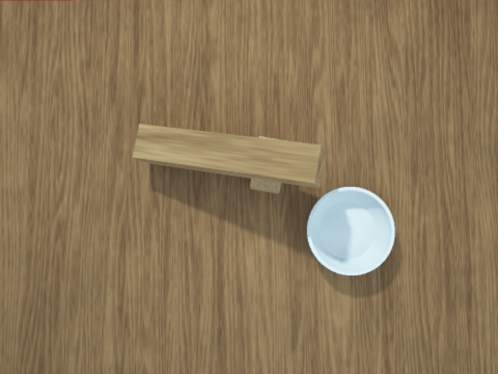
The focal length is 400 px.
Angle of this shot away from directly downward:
5 degrees
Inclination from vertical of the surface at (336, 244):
90 degrees
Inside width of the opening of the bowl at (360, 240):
10 cm
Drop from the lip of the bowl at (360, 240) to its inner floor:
2 cm
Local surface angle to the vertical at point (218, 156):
75 degrees
